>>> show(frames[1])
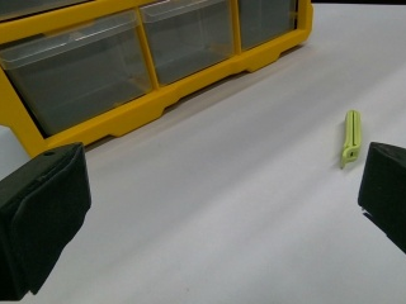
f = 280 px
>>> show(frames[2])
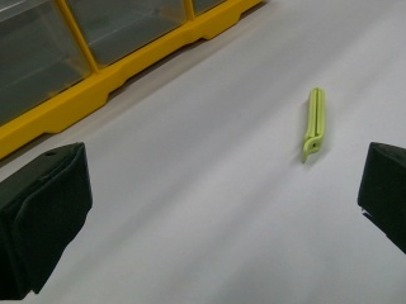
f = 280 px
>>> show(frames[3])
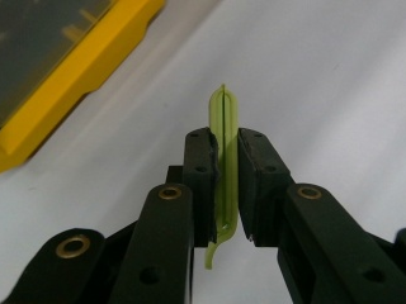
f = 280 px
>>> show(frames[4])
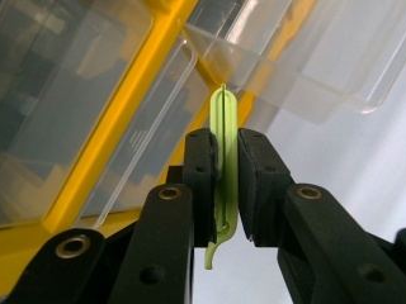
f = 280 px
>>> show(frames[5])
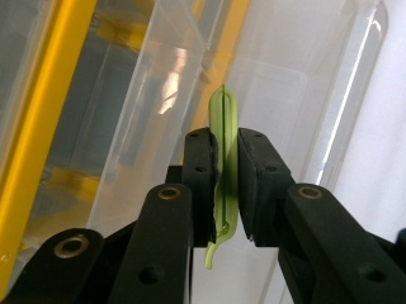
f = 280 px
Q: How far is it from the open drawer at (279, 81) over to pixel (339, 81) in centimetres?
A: 21.0
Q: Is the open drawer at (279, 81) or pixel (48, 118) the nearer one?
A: pixel (48, 118)
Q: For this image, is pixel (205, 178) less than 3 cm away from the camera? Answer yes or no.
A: no
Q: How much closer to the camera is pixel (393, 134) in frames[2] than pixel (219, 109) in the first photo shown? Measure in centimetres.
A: 11.6
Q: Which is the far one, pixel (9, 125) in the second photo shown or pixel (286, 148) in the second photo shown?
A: pixel (9, 125) in the second photo shown
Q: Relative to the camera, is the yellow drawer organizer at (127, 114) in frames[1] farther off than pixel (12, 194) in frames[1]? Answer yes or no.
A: yes
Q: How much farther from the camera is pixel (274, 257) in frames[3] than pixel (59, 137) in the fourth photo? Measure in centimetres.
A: 2.6
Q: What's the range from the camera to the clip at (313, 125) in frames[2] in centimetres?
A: 18.1
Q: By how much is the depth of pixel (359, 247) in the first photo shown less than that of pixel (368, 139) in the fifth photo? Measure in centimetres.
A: 11.5
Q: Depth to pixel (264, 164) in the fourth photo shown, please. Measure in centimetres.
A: 8.3
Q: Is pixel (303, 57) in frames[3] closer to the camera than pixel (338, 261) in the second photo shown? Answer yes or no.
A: no
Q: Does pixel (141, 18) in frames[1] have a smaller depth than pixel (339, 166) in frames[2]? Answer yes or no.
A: no
